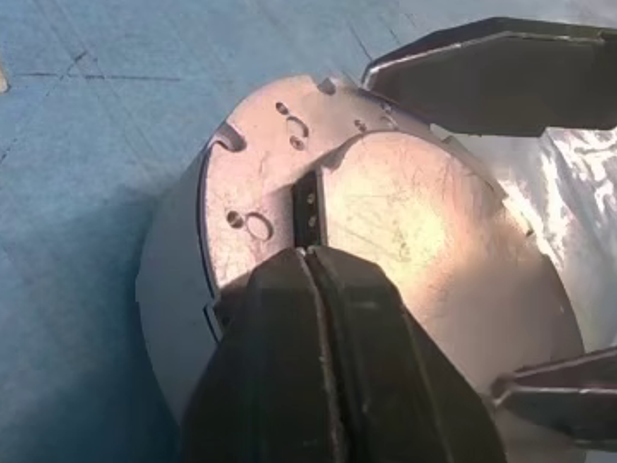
Query: Can you tell how far the spot at (4, 352) is from the camera, in mm? No need to be exact.
Result: 111 mm
Query: From the spot at (189, 84), how far is the spot at (134, 343), in mm? No need to be exact.
Result: 77 mm
Query: So how far away from us is the spot at (508, 297) in this picture, in mm? No need to be exact.
Result: 134 mm
Query: Which is nearest the camera out of the spot at (170, 117) and the spot at (237, 11)?
Result: The spot at (170, 117)
Query: Which is nearer to us in this shot, the spot at (189, 84) or the spot at (134, 343)?
Result: The spot at (134, 343)
Query: Does the spot at (299, 304) sit beyond the 50 mm mark from the camera? True or false?
Result: True
